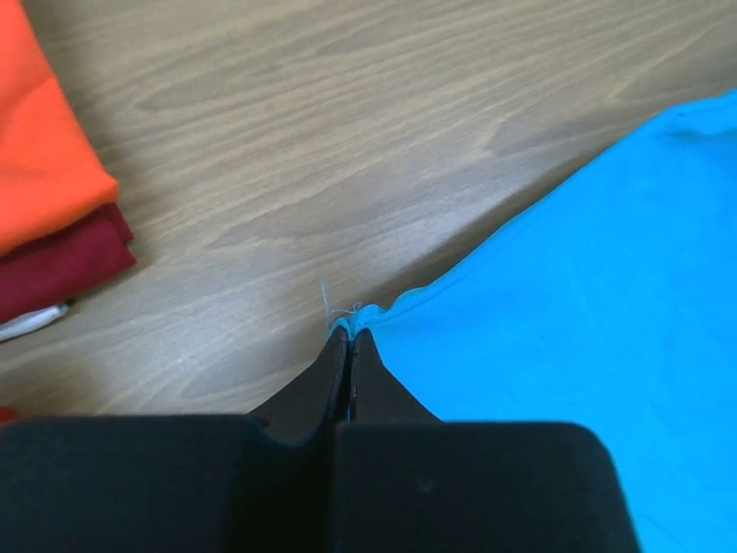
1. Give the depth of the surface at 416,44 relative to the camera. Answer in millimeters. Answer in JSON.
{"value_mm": 297}
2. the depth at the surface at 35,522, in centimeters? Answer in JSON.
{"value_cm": 3.0}
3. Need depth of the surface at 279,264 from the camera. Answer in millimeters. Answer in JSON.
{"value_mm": 277}
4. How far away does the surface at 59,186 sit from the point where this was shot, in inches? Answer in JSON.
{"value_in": 8.0}
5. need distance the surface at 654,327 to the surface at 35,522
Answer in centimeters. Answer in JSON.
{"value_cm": 34.0}
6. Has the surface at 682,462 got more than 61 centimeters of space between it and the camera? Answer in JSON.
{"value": false}
